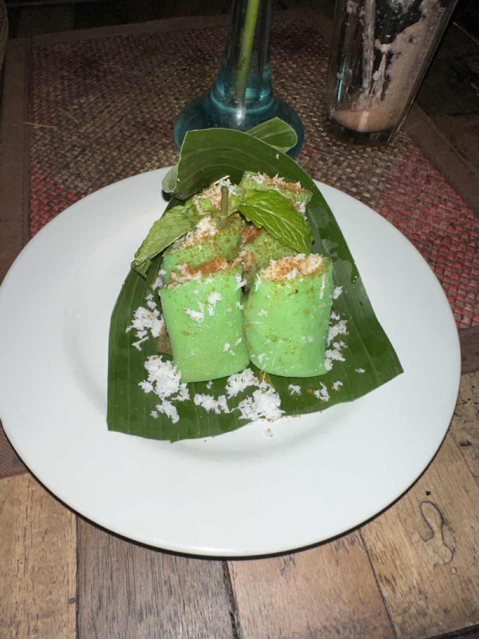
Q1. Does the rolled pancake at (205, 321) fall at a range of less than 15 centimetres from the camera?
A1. nope

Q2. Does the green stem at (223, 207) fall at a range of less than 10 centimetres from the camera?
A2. nope

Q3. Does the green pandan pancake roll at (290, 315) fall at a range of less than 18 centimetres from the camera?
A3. nope

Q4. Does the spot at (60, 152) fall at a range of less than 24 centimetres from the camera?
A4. nope

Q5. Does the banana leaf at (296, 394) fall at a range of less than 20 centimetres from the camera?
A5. nope

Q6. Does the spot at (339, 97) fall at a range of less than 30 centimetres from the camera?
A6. nope

